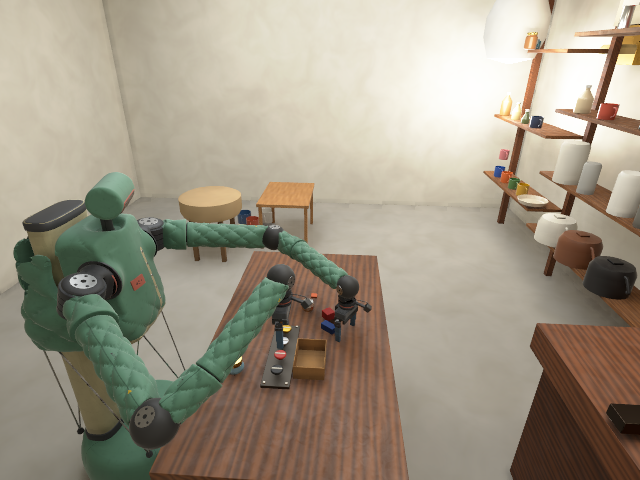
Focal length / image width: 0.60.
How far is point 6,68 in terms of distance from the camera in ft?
10.29

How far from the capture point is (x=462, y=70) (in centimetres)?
438.7

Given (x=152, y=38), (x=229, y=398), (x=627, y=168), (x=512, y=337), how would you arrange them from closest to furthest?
(x=229, y=398), (x=512, y=337), (x=627, y=168), (x=152, y=38)

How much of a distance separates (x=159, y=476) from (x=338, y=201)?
4290 mm

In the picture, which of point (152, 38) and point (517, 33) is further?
point (152, 38)

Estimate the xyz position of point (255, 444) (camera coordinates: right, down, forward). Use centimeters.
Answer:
(-18.7, 59.3, 113.9)

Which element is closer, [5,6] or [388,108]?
[5,6]

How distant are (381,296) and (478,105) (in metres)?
3.60

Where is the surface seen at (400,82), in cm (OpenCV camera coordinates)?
(91.8, -179.7, 448.0)

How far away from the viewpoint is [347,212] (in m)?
4.86

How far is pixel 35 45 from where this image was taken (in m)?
3.42

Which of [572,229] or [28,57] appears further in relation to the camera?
[28,57]

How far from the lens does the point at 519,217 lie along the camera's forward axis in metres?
4.73

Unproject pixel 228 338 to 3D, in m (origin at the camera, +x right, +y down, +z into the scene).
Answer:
(-0.246, 0.265, 1.057)

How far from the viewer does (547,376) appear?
155.4cm

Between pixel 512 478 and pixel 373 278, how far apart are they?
111.8 cm

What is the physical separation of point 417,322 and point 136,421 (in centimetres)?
226.7

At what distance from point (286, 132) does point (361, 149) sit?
943mm

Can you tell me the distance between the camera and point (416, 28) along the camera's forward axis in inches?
166.93

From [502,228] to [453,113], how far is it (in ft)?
4.75

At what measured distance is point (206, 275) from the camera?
3.46 meters

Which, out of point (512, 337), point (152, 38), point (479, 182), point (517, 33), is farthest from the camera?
point (479, 182)

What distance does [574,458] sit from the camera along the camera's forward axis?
1.36 meters
